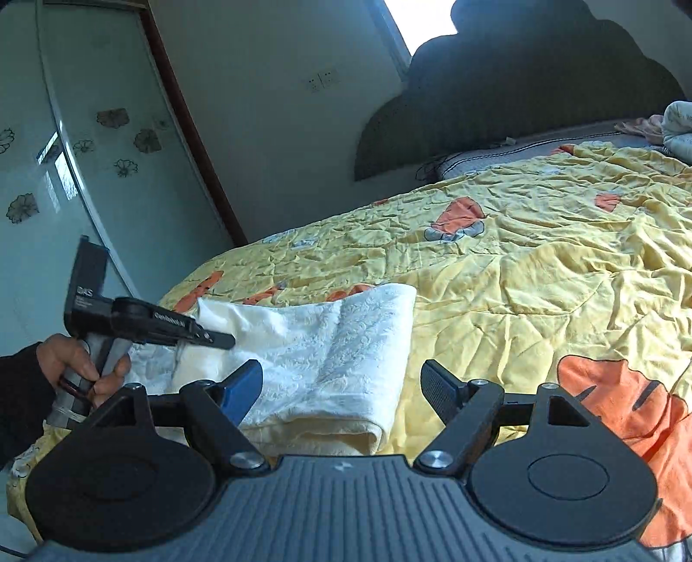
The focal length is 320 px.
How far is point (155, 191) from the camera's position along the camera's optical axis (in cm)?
130.1

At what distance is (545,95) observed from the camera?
109.4 centimetres

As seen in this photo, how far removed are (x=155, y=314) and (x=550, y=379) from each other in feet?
1.050

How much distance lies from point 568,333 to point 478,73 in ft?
4.715

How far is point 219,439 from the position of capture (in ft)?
0.200

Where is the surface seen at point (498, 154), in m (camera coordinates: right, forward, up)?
(0.584, 1.035, 0.499)

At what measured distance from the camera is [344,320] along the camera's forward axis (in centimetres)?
32.9

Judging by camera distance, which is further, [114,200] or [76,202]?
[114,200]

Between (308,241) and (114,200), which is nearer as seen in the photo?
(308,241)

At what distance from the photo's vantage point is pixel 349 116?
141.8 cm

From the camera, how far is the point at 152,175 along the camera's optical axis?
1297 millimetres

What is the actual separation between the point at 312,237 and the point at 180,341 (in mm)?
516

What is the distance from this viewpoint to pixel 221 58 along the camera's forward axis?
1346 mm

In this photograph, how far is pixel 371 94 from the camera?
4.423ft

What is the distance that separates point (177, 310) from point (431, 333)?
22.97 inches

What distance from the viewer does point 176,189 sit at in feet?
4.739

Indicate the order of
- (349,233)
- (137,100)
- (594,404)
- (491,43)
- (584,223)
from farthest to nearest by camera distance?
(137,100) → (491,43) → (349,233) → (584,223) → (594,404)

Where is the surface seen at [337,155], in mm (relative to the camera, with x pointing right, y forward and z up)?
(-17, 1523, 661)

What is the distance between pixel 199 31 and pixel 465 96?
1482 mm

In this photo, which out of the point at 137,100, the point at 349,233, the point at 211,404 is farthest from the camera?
the point at 137,100

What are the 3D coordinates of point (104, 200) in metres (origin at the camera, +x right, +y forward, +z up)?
(-0.948, 1.009, 0.350)

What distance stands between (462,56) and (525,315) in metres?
1.426

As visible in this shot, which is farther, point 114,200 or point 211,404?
point 114,200
